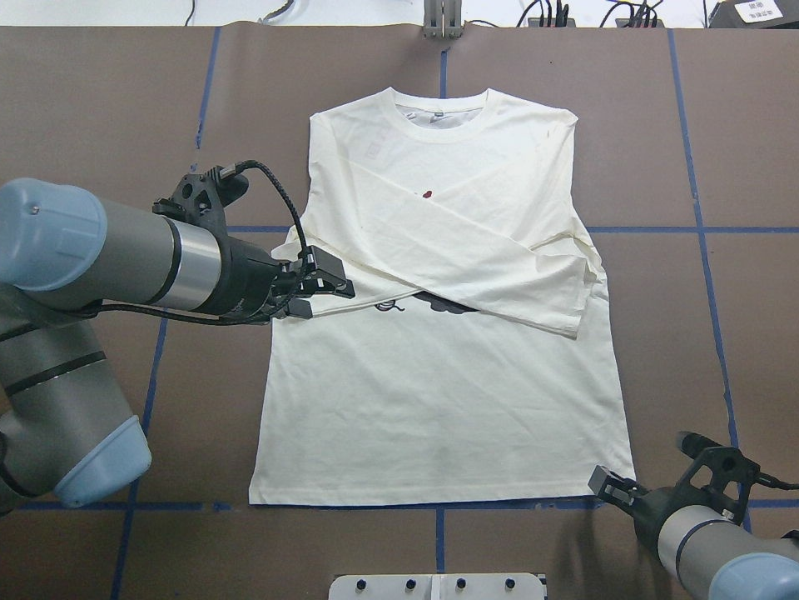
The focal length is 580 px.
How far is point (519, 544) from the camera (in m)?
0.741
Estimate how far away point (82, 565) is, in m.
0.728
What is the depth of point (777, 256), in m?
0.891
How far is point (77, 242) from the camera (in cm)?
39.7
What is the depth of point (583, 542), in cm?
74.5
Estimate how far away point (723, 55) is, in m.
1.025
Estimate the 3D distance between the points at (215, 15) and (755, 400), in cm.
121.6
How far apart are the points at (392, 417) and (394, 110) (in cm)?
50.6
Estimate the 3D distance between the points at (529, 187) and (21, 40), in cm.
93.3
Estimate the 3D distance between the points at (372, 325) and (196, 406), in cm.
26.2
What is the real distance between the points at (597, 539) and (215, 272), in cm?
56.5
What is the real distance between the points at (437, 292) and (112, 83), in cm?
67.2
